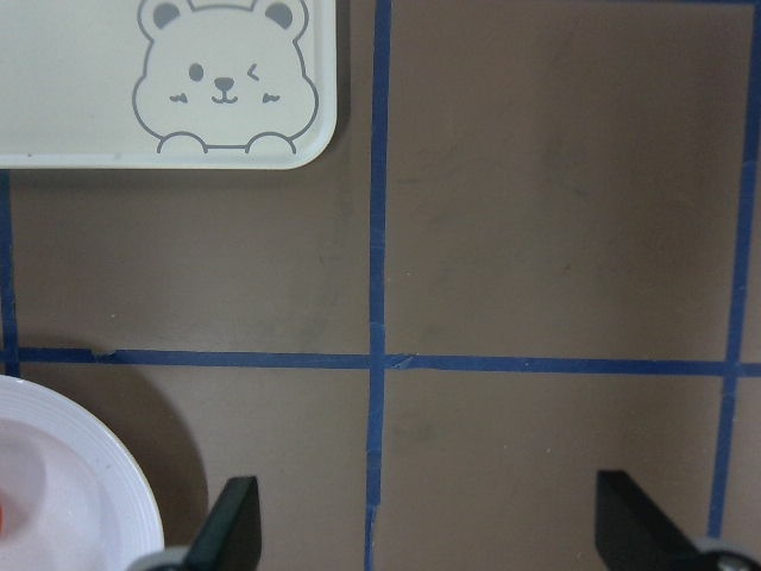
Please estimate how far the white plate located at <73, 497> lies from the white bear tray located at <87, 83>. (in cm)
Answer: approx. 27.4 centimetres
